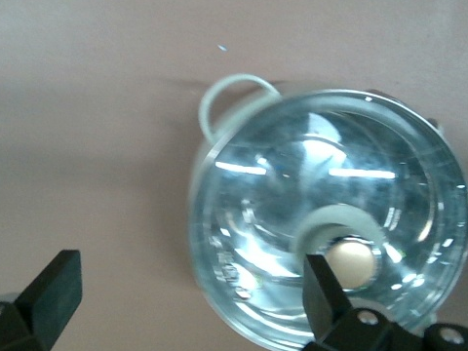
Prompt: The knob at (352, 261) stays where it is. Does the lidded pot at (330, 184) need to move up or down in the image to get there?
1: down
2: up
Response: 1: down

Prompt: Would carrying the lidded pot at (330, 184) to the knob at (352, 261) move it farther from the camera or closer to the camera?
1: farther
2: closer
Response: 2: closer

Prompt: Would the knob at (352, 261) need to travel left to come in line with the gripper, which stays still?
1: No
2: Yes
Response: 2: Yes

